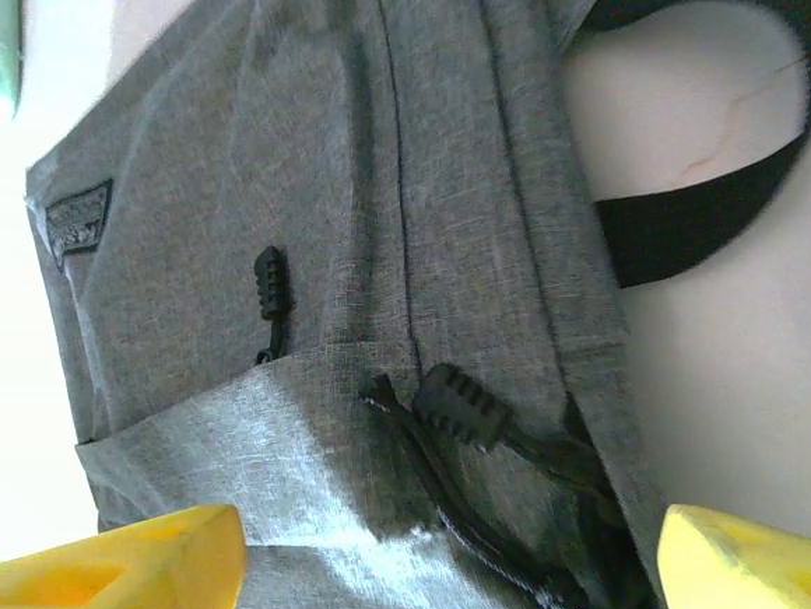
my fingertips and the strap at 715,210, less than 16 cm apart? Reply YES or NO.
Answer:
YES
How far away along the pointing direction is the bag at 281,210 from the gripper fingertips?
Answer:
10 cm
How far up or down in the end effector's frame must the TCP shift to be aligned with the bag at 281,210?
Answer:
up: 3 cm
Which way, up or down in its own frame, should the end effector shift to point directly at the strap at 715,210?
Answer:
up
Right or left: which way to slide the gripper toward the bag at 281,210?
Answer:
left
